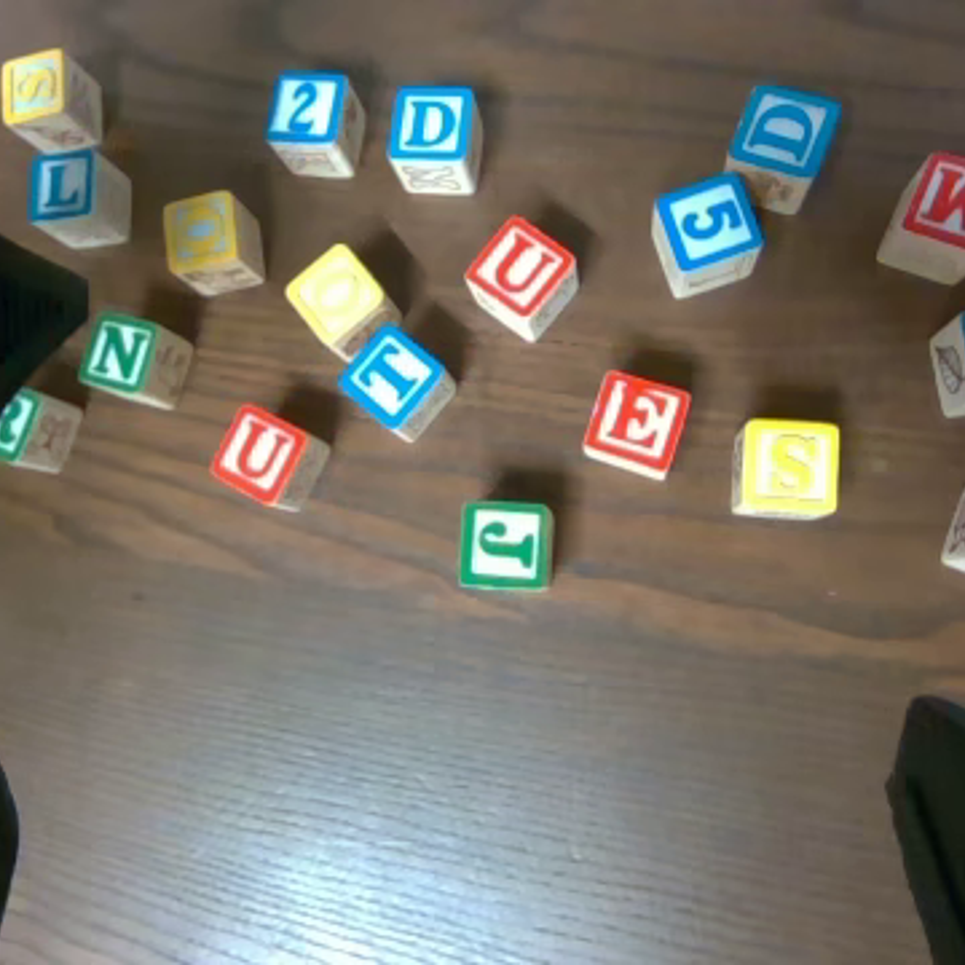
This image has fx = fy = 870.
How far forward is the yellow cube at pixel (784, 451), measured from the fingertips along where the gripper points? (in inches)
7.7 in
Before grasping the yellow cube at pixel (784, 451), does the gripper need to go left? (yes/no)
No
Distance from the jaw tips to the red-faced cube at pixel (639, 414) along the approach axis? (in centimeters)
21.2 cm
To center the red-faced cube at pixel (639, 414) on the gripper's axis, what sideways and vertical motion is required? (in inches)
Right 2.9 in and down 1.3 in
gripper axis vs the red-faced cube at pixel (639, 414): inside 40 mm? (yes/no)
No
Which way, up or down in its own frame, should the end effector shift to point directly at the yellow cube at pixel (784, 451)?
Down
